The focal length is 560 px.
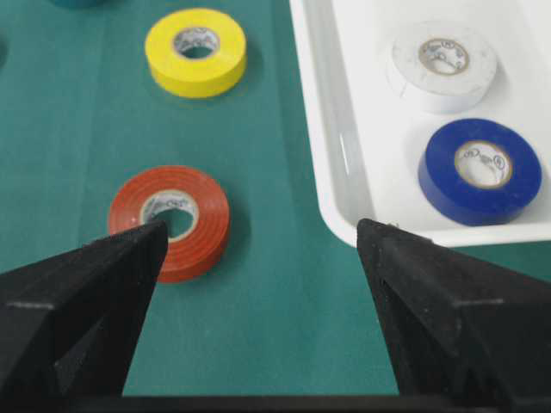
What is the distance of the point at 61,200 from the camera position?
360 mm

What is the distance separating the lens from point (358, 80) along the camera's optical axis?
0.414 m

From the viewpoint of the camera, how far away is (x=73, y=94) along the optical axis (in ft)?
1.326

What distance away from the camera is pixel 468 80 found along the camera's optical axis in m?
0.390

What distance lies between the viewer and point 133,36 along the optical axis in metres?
0.434

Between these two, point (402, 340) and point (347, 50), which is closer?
point (402, 340)

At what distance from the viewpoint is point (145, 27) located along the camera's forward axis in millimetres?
439

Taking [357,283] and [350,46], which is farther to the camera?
[350,46]

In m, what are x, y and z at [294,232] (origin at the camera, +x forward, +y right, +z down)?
(0.353, 0.014, 0.011)

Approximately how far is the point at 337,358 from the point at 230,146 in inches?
6.30

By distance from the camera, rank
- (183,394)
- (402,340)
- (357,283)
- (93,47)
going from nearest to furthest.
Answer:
(402,340) < (183,394) < (357,283) < (93,47)

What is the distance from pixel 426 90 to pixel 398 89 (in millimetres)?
23

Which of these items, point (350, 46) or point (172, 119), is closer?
point (172, 119)

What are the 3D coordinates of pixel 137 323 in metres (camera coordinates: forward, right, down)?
(0.132, -0.032, 0.025)

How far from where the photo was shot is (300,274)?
0.338m

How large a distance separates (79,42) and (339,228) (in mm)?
260

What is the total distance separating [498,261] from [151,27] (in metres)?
0.310

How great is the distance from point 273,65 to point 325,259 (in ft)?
0.537

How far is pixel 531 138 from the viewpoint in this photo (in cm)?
39.2

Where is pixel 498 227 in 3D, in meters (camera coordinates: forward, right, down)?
(0.313, 0.127, 0.007)

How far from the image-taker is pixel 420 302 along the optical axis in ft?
0.350

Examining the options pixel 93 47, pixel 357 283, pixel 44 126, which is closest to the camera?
pixel 357 283

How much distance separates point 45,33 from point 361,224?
37.6 centimetres
